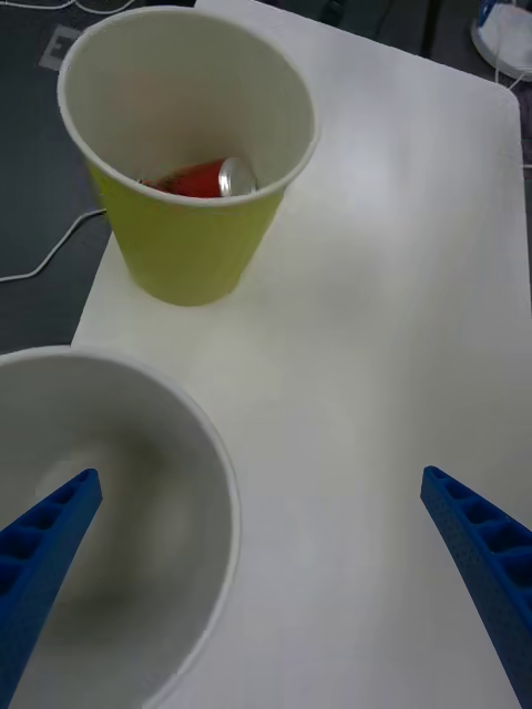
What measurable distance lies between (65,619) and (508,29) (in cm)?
294.9

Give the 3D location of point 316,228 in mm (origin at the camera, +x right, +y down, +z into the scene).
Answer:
(75, -184, 624)

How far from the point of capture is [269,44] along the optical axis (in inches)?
15.27

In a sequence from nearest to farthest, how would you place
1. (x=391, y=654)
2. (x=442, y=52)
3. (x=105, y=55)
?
(x=105, y=55) → (x=391, y=654) → (x=442, y=52)

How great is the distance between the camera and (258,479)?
0.489 meters

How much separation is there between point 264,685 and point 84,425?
308mm

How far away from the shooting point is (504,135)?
30.70 inches

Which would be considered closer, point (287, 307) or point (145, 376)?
point (145, 376)

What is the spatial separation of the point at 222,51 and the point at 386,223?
34.4cm

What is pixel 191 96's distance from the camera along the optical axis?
452mm

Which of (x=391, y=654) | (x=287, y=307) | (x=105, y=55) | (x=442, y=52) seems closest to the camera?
(x=105, y=55)

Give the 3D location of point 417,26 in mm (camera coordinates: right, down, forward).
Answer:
(780, -1690, 2201)

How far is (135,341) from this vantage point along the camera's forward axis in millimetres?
513

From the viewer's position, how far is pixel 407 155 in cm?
71.3

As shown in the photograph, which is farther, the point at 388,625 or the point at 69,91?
the point at 388,625

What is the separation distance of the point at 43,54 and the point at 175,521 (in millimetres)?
1938

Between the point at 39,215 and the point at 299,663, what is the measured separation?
145.5 cm

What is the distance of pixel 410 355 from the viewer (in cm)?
58.5

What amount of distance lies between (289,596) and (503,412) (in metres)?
0.369

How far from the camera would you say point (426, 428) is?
0.554 metres

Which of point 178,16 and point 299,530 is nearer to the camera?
point 178,16

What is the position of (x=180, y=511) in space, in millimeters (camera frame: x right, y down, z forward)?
(-81, 148, 415)

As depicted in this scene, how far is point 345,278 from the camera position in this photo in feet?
1.985
